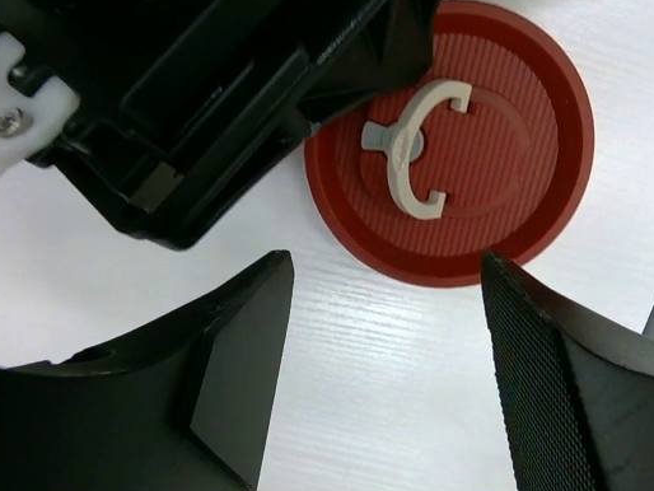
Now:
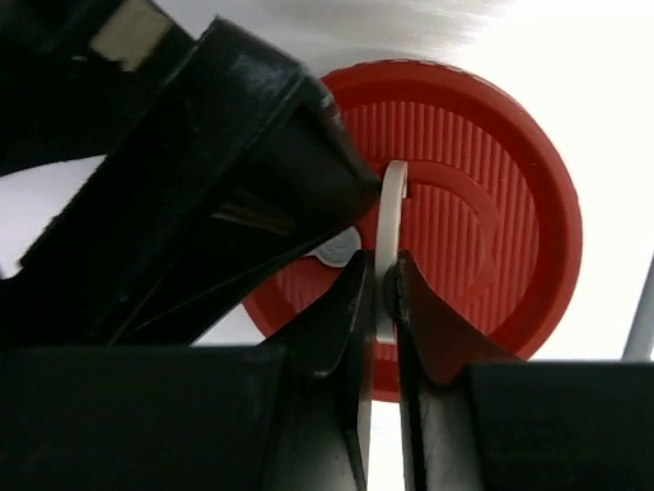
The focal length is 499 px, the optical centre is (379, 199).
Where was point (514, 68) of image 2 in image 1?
[591, 37]
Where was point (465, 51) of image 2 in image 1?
[552, 17]
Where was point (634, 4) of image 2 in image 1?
out of view
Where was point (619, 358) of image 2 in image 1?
[646, 310]
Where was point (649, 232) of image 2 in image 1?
out of view
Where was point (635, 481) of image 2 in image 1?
on the gripper
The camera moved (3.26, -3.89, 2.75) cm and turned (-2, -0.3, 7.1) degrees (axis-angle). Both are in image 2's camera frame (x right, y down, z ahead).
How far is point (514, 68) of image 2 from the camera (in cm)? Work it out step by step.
Match in image 1: (591, 37)
Lens distortion: small
Corrected for the turn = (591, 37) rotated by (2, 0.3, -7.1) degrees = (574, -8)
Parallax in y = -8 - 68 = -76 px
Pixels from centre = -8 - 199 = -207 px
Depth = (focal length * move down - pixels from centre * move ahead) / parallax = (499 * (-3.89) - (-207) * 2.75) / (-76) = (-1941.11 - (-569.25)) / (-76) = -1371.86 / (-76) = 18.1 cm
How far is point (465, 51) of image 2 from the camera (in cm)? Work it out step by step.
Match in image 1: (552, 17)
Lens distortion: small
Corrected for the turn = (552, 17) rotated by (2, 0.3, -7.1) degrees = (532, -24)
Parallax in y = -24 - 51 = -75 px
Pixels from centre = -24 - 199 = -223 px
Depth = (focal length * move down - pixels from centre * move ahead) / parallax = (499 * (-3.89) - (-223) * 2.75) / (-75) = (-1941.11 - (-613.25)) / (-75) = -1327.86 / (-75) = 17.7 cm
